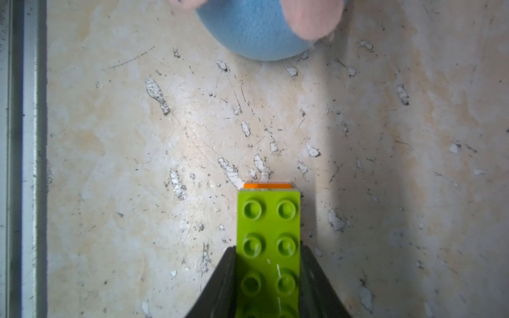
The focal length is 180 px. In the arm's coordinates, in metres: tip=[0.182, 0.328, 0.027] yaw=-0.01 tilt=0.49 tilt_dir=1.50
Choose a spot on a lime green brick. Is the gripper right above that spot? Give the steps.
Lime green brick: at (268, 215)
Going straight down, the gripper lands at: (262, 256)
Gap right in the picture ~ 0.002 m
Gap up in the picture ~ 0.026 m
Picture right, in the arm's axes = (cos(yaw), sin(yaw)) = (cos(-0.01), sin(-0.01)) = (1.000, -0.010)
Picture up, in the arm's axes = (-sin(yaw), cos(yaw)) = (0.010, 1.000)
Move = gap right * picture right + gap up * picture up = 0.002 * (1.000, -0.010) + 0.026 * (0.010, 1.000) = (0.002, 0.026) m
Target = tip + move = (0.182, 0.328) + (0.002, 0.026) = (0.184, 0.354) m
Length of the move = sqrt(0.002**2 + 0.026**2) = 0.026 m
Lined up (within 0.02 m)? 0.026 >= 0.02, so no
